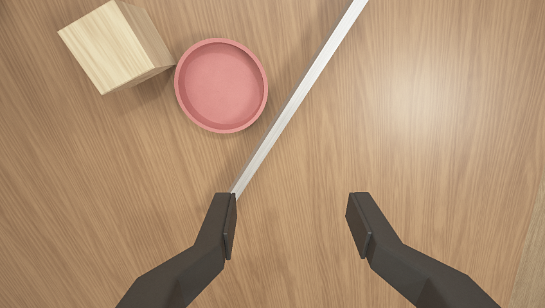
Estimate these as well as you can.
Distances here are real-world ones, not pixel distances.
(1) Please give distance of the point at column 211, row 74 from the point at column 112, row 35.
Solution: 0.07 m
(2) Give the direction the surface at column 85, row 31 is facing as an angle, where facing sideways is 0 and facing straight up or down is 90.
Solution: 90 deg
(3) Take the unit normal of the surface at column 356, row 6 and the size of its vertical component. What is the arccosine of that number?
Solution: 0 deg
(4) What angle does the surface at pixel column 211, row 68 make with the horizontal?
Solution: 0 deg
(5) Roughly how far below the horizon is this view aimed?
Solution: 68 deg
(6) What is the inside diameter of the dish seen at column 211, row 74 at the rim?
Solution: 0.07 m
